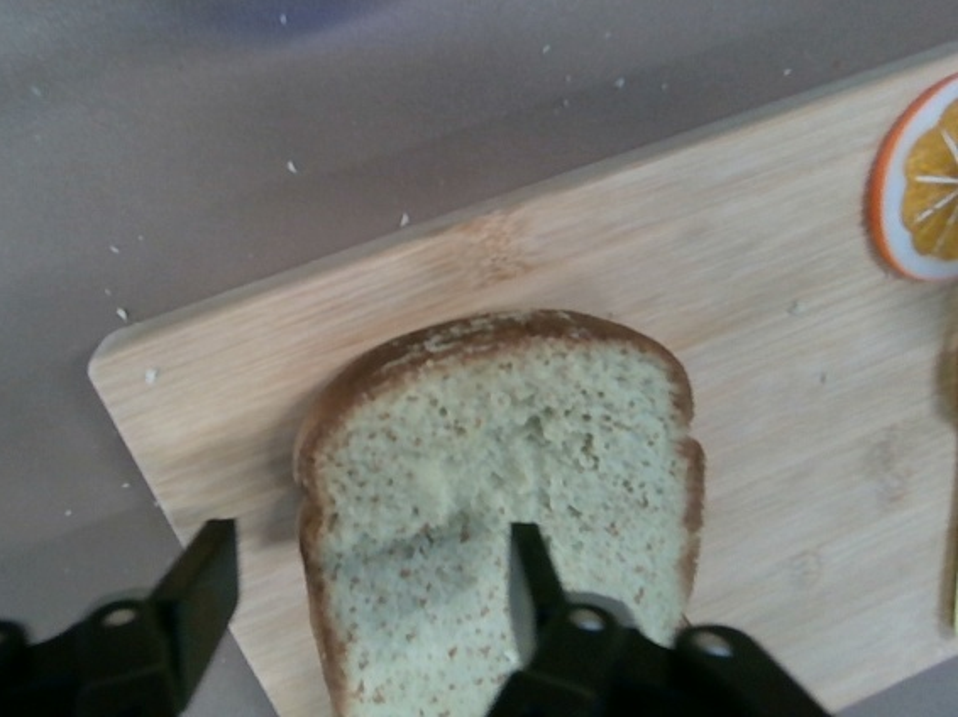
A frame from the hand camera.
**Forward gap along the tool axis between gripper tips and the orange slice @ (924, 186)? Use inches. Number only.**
0.9

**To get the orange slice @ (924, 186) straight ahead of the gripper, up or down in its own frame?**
up

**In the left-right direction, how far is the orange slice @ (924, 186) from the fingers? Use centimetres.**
right: 14.9

